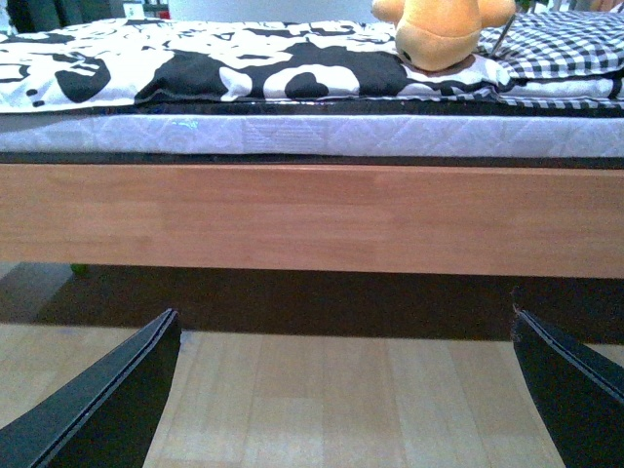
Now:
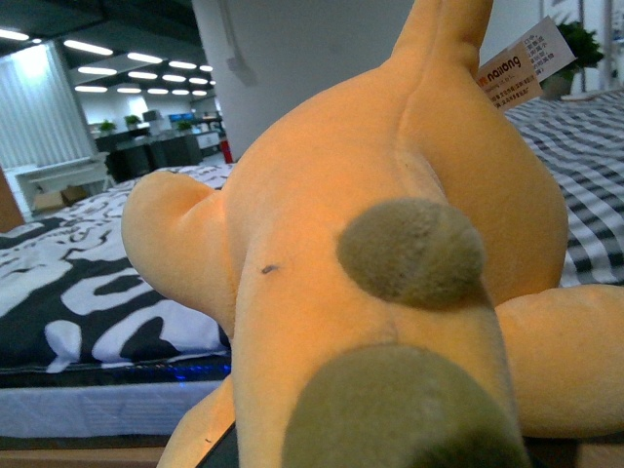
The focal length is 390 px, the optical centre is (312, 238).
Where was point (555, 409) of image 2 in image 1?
out of view
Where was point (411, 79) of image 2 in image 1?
out of view
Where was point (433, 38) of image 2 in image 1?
out of view
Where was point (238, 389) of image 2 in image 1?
moved
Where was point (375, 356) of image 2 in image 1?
moved
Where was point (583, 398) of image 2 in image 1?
out of view
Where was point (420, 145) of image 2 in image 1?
out of view
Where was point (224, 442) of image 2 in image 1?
on the gripper
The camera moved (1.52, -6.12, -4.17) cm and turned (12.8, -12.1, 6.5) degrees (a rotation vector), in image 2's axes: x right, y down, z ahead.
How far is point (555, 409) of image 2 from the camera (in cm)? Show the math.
Same point in image 1: out of view, so can't triangulate
Estimated depth ≈ 9.8 cm
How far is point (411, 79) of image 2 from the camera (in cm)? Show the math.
Same point in image 1: out of view, so can't triangulate
Estimated depth ≈ 12.5 cm
